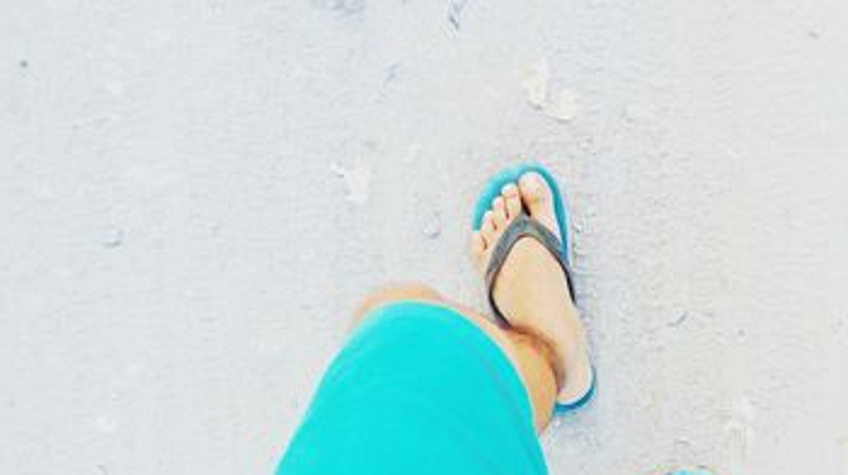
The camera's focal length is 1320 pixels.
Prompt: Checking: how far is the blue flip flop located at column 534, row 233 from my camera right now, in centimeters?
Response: about 143.3 centimeters

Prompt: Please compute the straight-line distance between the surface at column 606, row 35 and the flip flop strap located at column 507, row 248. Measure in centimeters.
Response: about 25.4 centimeters

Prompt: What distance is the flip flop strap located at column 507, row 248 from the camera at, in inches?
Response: about 56.7 inches

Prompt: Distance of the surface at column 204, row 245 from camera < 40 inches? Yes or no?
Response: no

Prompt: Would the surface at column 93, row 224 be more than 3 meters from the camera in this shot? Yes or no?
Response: no

